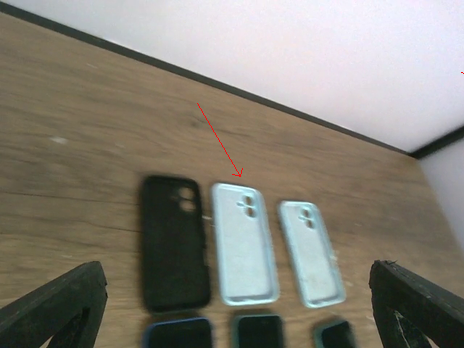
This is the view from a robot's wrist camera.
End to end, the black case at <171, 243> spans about fifteen centimetres.
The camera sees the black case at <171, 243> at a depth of thirty-one centimetres.
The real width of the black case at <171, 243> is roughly eight centimetres.
